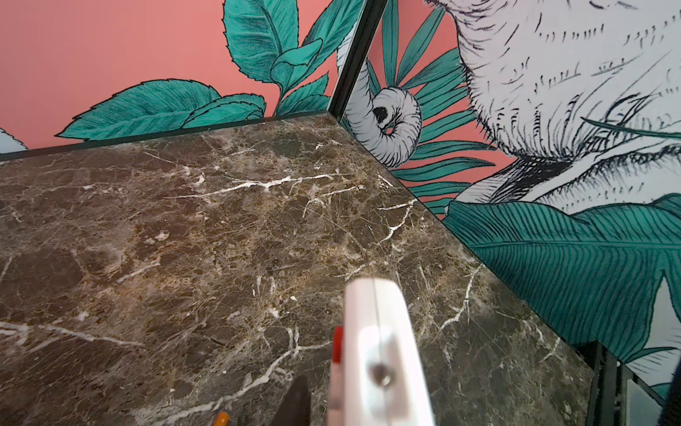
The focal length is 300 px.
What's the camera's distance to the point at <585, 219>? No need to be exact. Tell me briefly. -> It's about 51cm away.
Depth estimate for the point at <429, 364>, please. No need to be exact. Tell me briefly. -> Close to 40cm.
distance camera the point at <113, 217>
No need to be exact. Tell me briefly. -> Approximately 37cm.
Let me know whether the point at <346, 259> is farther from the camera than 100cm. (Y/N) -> N
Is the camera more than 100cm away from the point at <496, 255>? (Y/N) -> N
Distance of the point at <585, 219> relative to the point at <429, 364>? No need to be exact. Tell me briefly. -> Best guess: 37cm.
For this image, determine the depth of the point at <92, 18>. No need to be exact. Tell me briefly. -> Close to 38cm.
